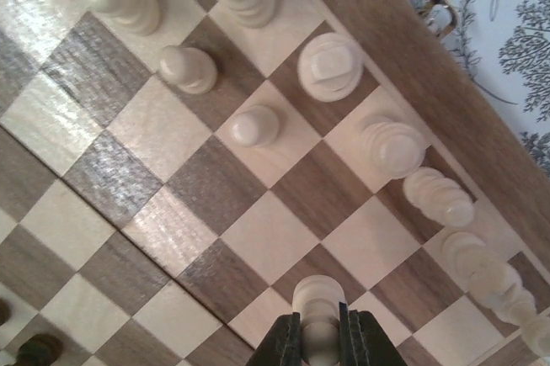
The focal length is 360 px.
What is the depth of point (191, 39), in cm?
13.2
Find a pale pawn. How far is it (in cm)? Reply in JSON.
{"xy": [435, 193], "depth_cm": 11.7}
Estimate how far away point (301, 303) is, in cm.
10.4
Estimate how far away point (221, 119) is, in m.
0.139
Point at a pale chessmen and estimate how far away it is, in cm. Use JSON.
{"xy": [187, 66], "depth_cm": 11.1}
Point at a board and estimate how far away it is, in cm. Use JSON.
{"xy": [147, 231], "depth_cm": 15.1}
